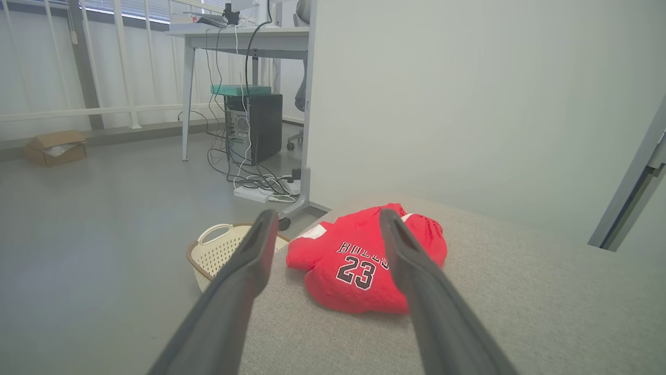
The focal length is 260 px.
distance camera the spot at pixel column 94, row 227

about 1.090 meters

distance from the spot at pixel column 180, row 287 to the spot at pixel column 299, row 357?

about 0.753 meters

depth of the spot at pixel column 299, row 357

about 0.227 meters

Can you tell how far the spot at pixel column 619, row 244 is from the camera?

about 0.644 meters

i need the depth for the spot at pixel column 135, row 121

about 2.179 meters

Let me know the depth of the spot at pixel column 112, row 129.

about 2.101 meters

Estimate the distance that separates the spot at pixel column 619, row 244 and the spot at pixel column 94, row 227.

about 1.847 meters

